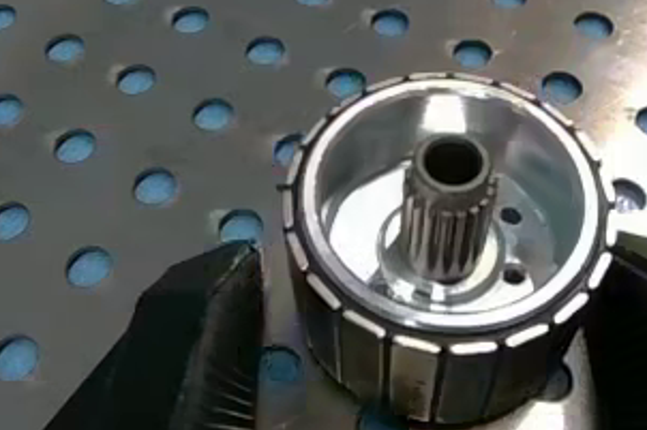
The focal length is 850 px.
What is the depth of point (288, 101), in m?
0.134
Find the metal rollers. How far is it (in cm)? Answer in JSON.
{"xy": [448, 251], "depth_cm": 8.8}
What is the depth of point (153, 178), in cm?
12.8
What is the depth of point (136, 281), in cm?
11.5
